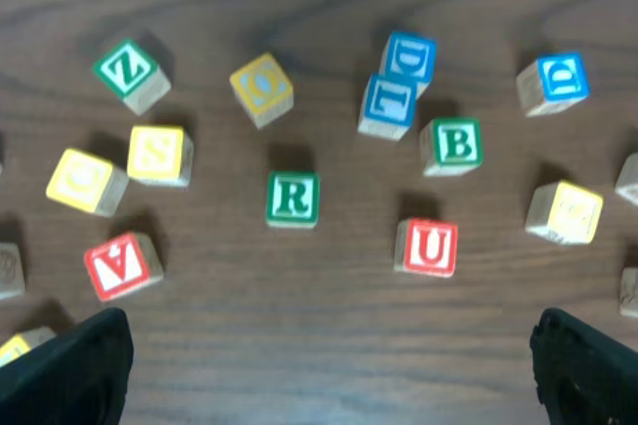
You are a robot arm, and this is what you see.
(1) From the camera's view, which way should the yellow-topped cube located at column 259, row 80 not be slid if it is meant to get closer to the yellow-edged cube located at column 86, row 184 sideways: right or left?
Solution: right
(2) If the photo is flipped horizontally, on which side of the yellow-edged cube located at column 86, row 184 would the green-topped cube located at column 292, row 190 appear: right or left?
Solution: left
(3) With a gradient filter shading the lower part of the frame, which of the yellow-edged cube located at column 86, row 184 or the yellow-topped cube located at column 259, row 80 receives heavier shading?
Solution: the yellow-edged cube
